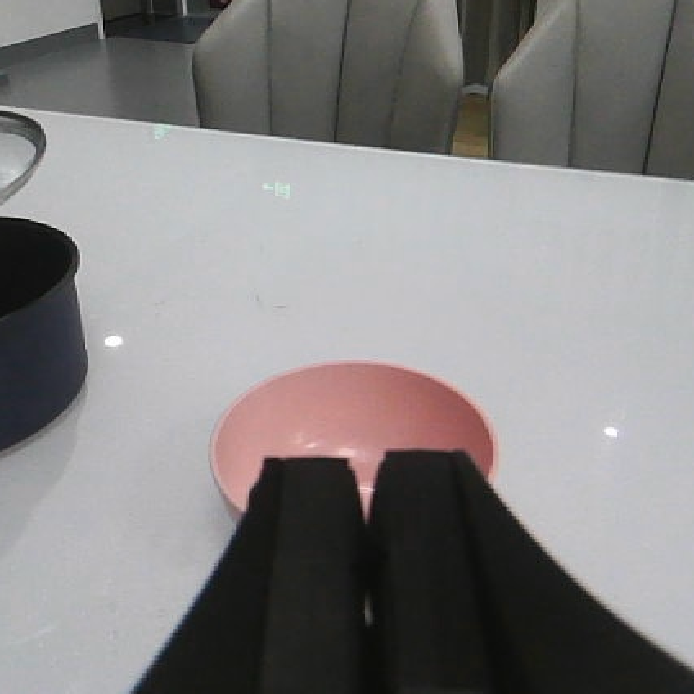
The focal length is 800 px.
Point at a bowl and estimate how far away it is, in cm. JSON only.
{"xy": [357, 411], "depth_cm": 44.1}
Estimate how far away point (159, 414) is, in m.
0.495
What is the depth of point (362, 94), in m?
1.406
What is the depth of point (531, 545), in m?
0.095
